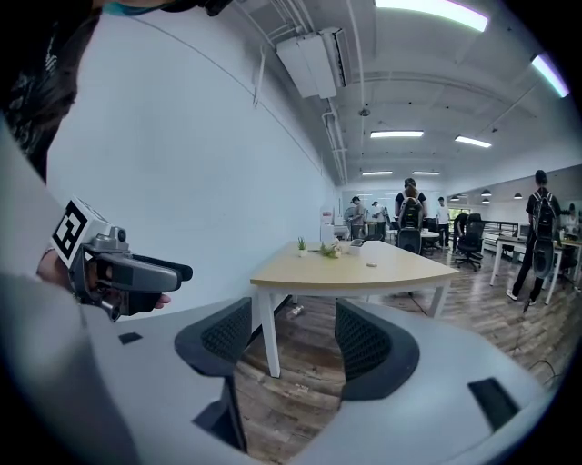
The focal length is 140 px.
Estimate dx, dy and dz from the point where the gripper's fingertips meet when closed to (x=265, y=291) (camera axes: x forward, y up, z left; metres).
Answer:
(0.455, -0.203, 0.095)

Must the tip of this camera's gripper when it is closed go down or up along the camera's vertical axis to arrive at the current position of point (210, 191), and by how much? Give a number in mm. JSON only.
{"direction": "up", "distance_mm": 279}

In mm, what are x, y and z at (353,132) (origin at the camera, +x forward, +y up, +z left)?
(3157, 2832, -1800)

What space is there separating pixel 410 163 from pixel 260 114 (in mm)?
5950

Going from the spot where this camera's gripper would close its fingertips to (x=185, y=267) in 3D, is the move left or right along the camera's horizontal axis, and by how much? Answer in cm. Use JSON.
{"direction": "left", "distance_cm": 14.7}

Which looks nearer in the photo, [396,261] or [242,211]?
[396,261]

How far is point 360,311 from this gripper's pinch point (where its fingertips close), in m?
0.062

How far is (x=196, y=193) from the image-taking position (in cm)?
60.2

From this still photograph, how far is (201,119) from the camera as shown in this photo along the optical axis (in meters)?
0.553

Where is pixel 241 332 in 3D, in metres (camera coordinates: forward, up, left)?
(0.074, -0.066, 0.031)

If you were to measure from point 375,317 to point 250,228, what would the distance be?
3.262 ft

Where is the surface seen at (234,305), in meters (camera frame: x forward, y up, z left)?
(0.079, -0.047, 0.036)

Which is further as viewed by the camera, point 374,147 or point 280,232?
point 374,147

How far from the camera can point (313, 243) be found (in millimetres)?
1279

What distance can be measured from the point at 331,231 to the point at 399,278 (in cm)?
272.6

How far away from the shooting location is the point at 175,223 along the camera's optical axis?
0.510m

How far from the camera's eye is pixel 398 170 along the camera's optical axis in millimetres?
4379

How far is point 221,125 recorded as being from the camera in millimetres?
685

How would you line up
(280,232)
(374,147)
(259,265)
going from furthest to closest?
1. (374,147)
2. (280,232)
3. (259,265)

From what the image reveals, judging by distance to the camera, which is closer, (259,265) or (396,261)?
(396,261)

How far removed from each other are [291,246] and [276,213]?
0.371 meters

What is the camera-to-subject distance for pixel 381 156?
409.7cm

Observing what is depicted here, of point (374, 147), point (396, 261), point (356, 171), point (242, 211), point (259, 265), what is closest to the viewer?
point (396, 261)

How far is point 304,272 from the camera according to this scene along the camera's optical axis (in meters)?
0.613

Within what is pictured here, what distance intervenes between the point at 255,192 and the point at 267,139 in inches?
23.85

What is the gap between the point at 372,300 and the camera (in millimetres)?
1473

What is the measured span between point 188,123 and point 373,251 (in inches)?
54.59
